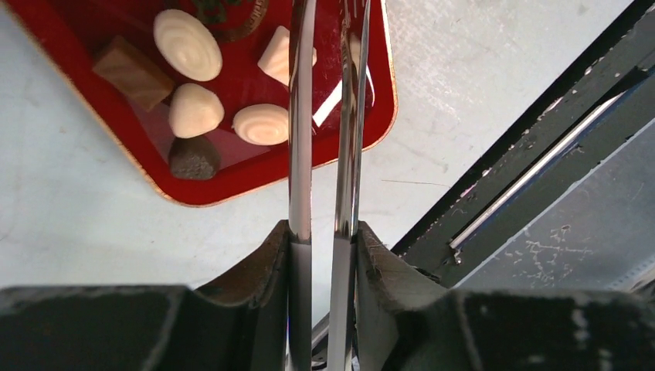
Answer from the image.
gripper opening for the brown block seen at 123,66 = 2 centimeters
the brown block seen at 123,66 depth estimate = 17 centimeters
